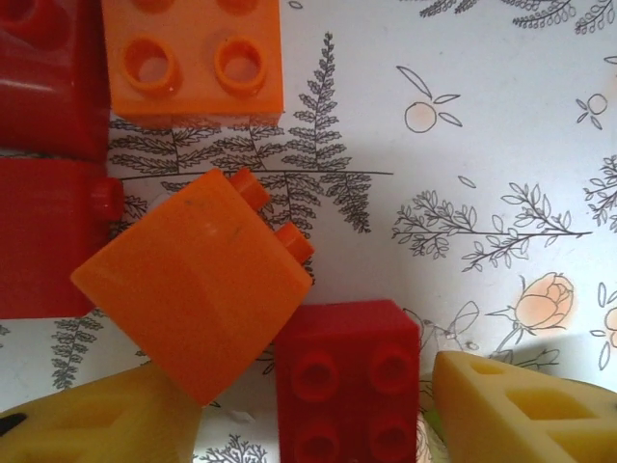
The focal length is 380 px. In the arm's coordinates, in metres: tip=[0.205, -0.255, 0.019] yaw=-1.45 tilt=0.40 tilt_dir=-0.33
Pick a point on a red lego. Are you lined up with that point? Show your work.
Red lego: pixel (345, 357)
Where the gripper would land: (319, 369)
Offset right in the picture ≈ 0.003 m
Offset up in the picture ≈ 0.010 m
Picture right, in the arm's axes = (cos(yaw), sin(yaw)) = (cos(-1.45), sin(-1.45)) = (0.121, -0.993)
Picture up, in the arm's axes = (-sin(yaw), cos(yaw)) = (0.993, 0.121)
Move = offset right × picture right + offset up × picture up = 0.003 × (0.121, -0.993) + 0.010 × (0.993, 0.121) = (0.010, -0.002) m
New position = tip + move = (0.205, -0.255) + (0.010, -0.002) = (0.215, -0.257) m
Length of the move = √(0.010² + (-0.002)²) = 0.010 m
Lined up (within 0.02 m)? 0.010 < 0.02, so yes
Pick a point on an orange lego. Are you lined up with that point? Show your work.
Orange lego: pixel (191, 62)
Where the gripper would land: (319, 369)
Offset right in the picture ≈ -0.025 m
Offset up in the picture ≈ 0.068 m
Picture right, in the arm's axes = (cos(yaw), sin(yaw)) = (cos(-1.45), sin(-1.45)) = (0.121, -0.993)
Picture up, in the arm's axes = (-sin(yaw), cos(yaw)) = (0.993, 0.121)
Move = offset right × picture right + offset up × picture up = -0.025 × (0.121, -0.993) + 0.068 × (0.993, 0.121) = (0.064, 0.033) m
New position = tip + move = (0.205, -0.255) + (0.064, 0.033) = (0.269, -0.222) m
Length of the move = √(0.064² + 0.033²) = 0.072 m
Lined up (within 0.02 m)? 0.072 ≥ 0.02, so no
